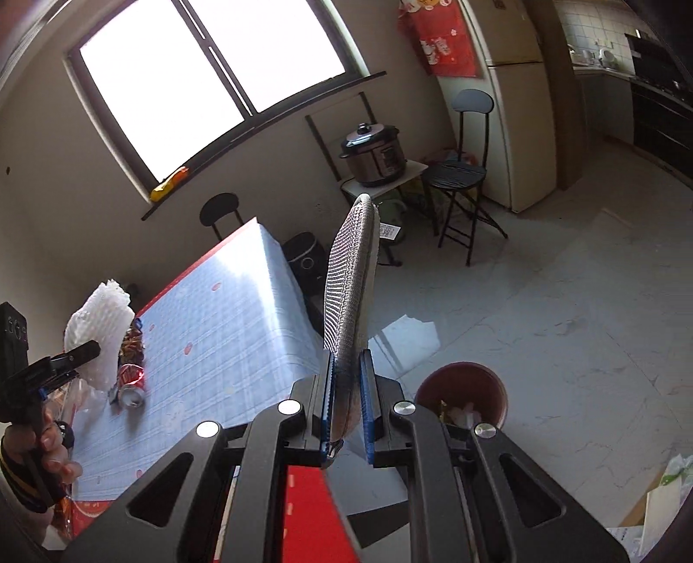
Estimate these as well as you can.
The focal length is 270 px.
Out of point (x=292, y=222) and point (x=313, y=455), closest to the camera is point (x=313, y=455).
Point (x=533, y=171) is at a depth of 1100mm.
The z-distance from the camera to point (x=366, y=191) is 1195mm.
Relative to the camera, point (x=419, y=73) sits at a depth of 1170mm.
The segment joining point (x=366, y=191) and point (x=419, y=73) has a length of 901mm.
